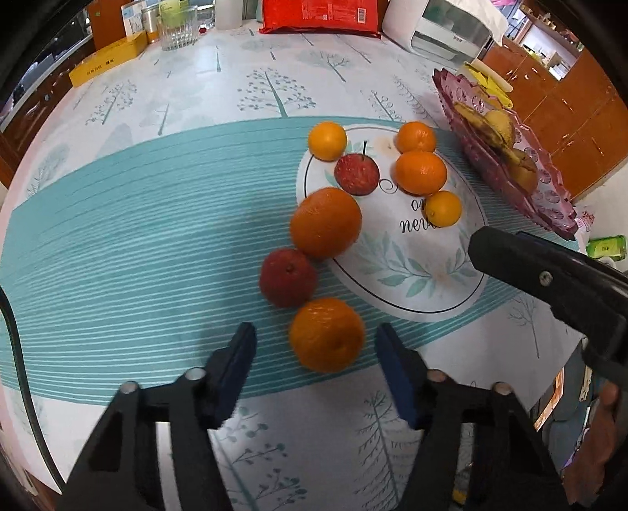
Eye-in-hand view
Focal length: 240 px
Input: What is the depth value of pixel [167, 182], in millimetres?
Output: 164 millimetres
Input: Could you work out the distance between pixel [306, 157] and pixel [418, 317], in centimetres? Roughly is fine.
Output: 16 centimetres
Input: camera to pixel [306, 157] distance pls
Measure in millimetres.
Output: 193 millimetres
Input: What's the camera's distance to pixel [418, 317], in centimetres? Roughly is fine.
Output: 16 centimetres
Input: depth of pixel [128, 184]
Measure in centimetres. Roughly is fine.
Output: 16 centimetres
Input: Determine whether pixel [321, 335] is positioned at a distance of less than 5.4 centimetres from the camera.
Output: Nope
